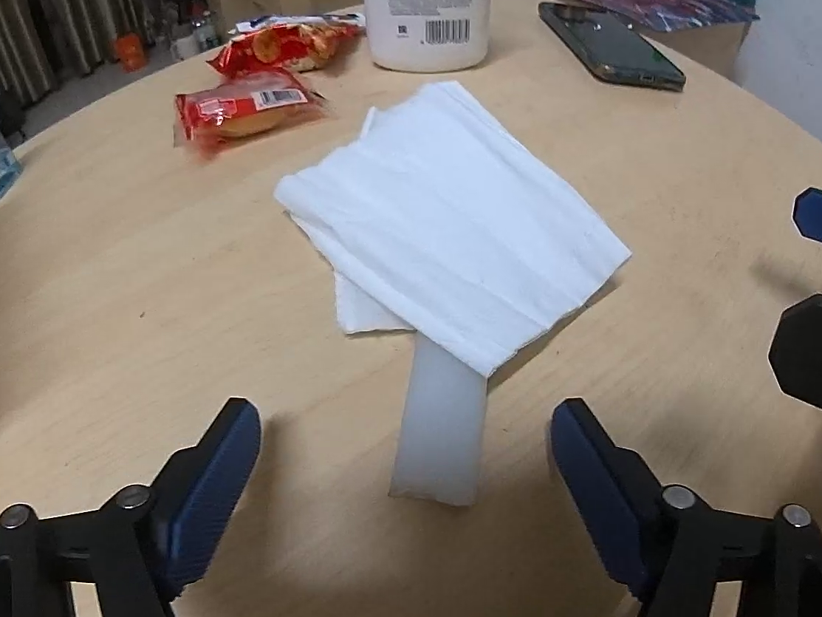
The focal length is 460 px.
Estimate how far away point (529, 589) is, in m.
0.094
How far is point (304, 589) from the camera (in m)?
0.096
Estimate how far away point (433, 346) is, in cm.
13.2
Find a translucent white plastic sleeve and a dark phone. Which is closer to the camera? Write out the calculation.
Translucent white plastic sleeve: pixel (440, 433), depth ≈ 11.7 cm
Dark phone: pixel (612, 54), depth ≈ 27.3 cm
Depths: 11.7 < 27.3
Closer: translucent white plastic sleeve
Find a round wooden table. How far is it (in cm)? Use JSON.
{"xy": [106, 300], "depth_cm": 16.1}
